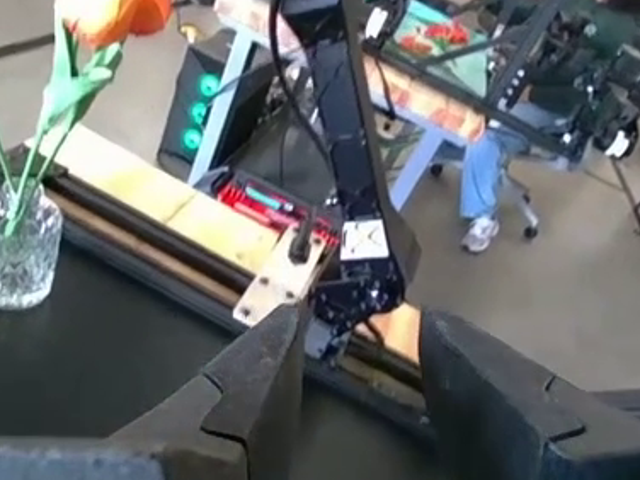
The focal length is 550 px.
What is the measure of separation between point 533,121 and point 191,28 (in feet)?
8.834

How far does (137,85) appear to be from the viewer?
9.010 ft

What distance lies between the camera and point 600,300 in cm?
284.8

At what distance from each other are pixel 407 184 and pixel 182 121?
3.386 ft

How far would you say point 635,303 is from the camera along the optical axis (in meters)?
2.983

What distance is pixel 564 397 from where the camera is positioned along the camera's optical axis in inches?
2.71

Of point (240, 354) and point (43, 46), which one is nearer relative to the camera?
point (240, 354)

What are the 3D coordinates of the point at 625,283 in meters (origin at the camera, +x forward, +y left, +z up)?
(3.135, -1.741, -0.247)

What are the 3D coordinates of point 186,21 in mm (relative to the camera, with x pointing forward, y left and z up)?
(3653, 892, 1458)

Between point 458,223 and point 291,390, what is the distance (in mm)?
2900

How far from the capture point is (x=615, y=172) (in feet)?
15.534

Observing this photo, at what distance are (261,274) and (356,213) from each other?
0.560 ft

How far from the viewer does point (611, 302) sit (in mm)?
2883

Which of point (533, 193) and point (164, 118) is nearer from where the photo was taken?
point (164, 118)

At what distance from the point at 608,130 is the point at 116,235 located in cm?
116.7

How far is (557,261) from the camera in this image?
3004 millimetres

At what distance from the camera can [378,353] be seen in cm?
57.5

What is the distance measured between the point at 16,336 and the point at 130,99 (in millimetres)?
2382

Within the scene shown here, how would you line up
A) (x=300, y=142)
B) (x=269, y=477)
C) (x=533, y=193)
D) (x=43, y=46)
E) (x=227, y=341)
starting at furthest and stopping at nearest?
(x=533, y=193)
(x=43, y=46)
(x=300, y=142)
(x=227, y=341)
(x=269, y=477)

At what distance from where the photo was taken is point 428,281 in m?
2.358

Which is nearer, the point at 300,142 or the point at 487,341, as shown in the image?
the point at 487,341

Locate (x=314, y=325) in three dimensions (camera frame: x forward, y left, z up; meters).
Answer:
(0.526, 0.006, -0.082)

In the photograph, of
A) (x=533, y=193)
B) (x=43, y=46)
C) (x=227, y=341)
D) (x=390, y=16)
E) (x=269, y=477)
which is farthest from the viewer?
(x=533, y=193)
